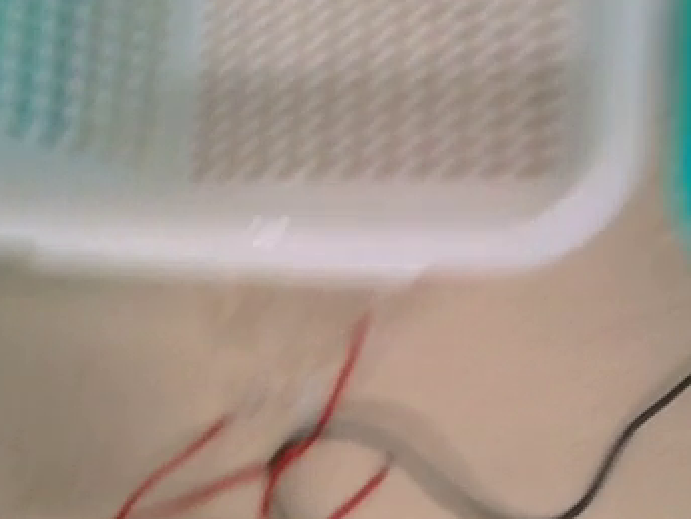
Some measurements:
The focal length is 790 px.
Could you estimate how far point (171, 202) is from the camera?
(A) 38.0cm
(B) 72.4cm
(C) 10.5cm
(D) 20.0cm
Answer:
(A)
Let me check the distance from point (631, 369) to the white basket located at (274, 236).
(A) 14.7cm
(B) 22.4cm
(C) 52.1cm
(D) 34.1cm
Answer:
(A)
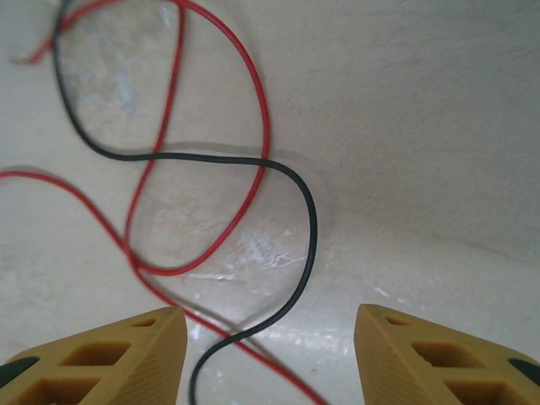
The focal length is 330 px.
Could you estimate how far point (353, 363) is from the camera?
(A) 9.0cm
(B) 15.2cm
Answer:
(B)
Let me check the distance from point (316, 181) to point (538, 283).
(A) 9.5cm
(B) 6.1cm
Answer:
(A)
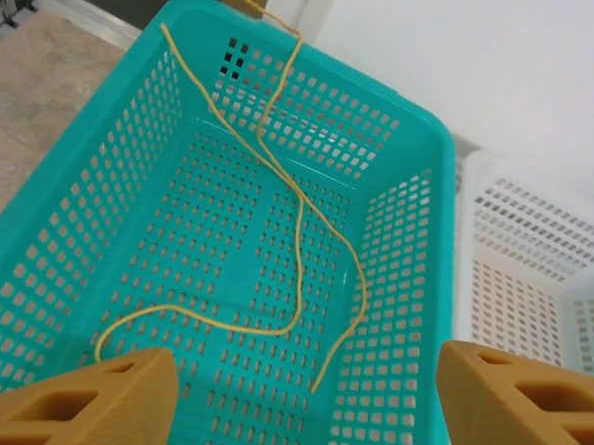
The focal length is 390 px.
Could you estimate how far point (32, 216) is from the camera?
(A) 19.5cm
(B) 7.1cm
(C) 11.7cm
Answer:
(A)
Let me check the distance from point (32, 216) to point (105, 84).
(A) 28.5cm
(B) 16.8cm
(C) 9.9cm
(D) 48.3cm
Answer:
(C)
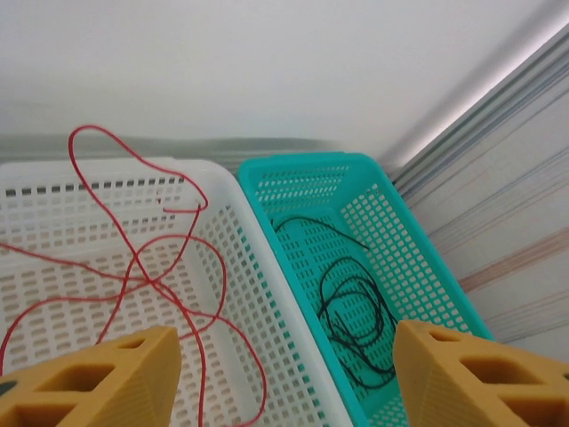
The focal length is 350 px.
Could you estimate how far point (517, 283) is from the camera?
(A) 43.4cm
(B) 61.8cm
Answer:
(B)
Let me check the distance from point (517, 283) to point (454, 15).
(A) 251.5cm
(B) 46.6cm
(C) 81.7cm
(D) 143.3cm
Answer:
(B)
